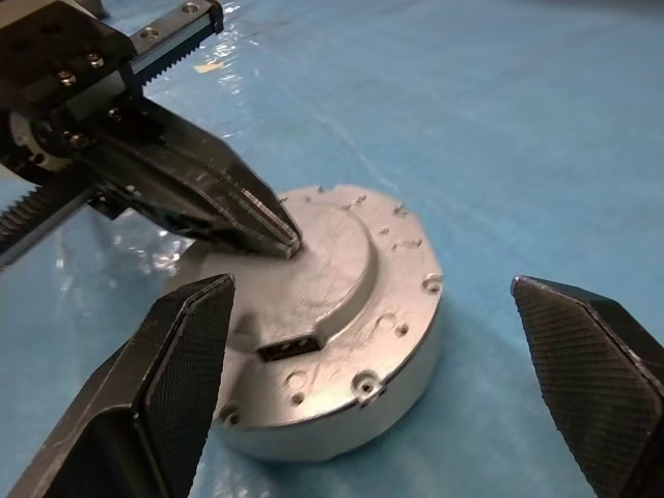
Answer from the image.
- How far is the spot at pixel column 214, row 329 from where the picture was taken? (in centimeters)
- Maybe 8.6 cm.
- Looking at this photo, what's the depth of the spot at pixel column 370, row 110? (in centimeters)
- Looks like 27.8 cm.
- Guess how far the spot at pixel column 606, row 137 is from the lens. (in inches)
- 8.4 in from the camera.
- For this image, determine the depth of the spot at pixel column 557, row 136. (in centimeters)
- Looks like 22.0 cm.
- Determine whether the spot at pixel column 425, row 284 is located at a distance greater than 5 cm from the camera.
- Yes
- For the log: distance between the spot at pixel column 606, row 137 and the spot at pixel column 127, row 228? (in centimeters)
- Approximately 26.7 cm.
